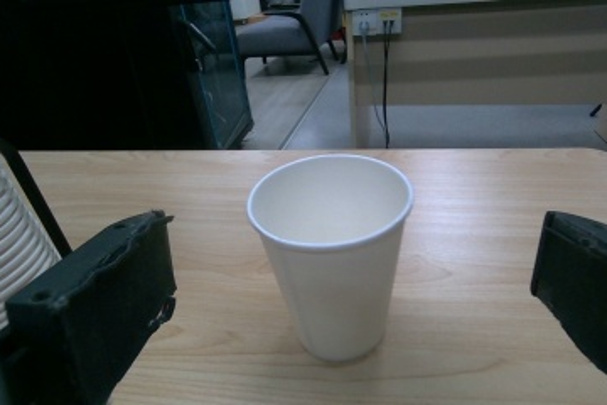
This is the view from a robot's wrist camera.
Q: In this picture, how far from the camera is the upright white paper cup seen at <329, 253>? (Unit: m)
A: 0.139
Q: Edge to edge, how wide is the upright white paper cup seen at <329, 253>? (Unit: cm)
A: 6.1
